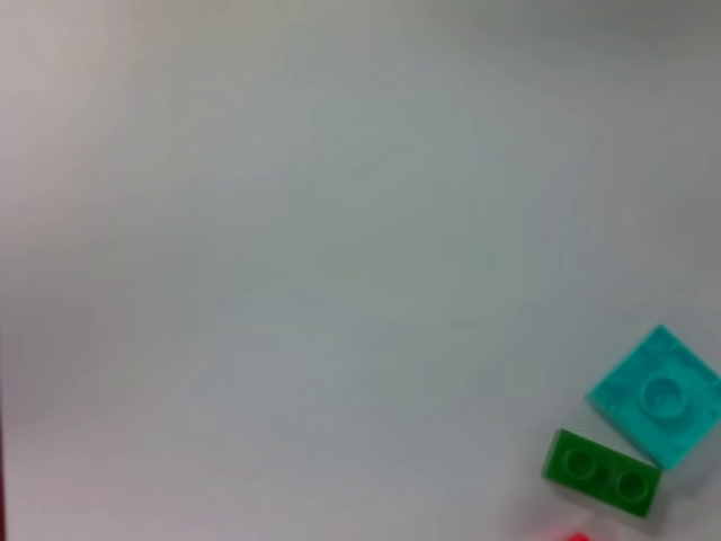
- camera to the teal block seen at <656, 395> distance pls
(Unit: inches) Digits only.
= 8.5
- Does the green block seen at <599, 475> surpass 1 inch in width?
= no
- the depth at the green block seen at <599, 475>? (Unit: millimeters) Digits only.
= 210
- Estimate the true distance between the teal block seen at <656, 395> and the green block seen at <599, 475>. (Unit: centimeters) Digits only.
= 3.1
